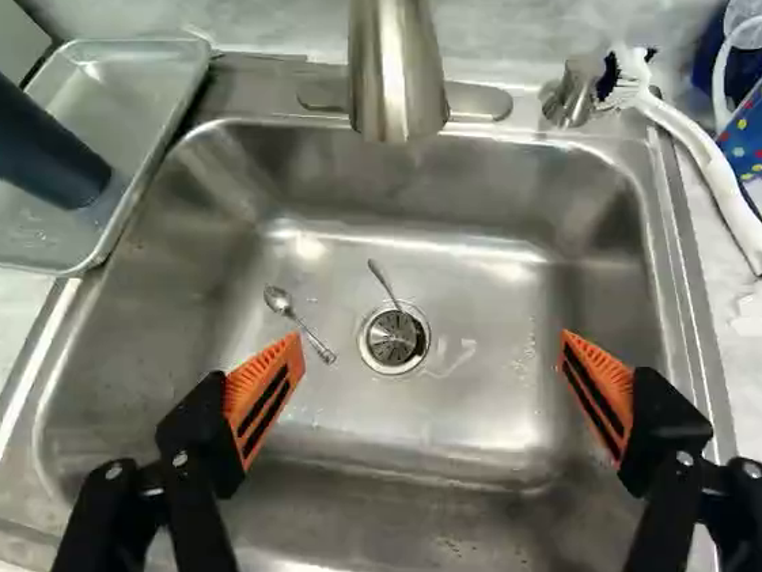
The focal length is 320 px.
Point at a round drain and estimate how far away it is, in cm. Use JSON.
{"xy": [395, 334], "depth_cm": 50.5}
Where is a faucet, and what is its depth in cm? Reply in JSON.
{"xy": [398, 103], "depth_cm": 15.1}
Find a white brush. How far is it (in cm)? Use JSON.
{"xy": [630, 93], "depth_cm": 35.3}
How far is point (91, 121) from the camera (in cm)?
39.9
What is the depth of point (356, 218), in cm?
53.0
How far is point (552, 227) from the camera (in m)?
0.479
